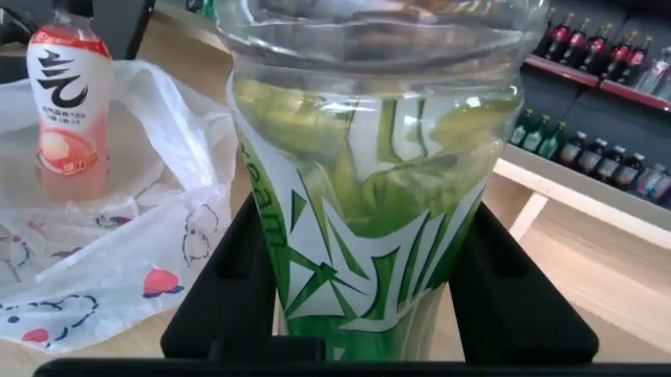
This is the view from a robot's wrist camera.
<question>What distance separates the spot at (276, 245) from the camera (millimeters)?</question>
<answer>approx. 82 mm</answer>
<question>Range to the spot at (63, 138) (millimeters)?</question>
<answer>approx. 339 mm</answer>
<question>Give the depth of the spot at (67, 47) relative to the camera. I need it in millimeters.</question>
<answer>approx. 304 mm</answer>
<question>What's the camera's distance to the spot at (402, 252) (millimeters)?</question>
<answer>approx. 76 mm</answer>
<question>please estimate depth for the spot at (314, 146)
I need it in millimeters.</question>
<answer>approx. 68 mm</answer>
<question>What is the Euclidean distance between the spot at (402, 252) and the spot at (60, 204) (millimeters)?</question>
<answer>approx. 417 mm</answer>
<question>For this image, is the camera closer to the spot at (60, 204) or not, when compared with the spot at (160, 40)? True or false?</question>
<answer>true</answer>
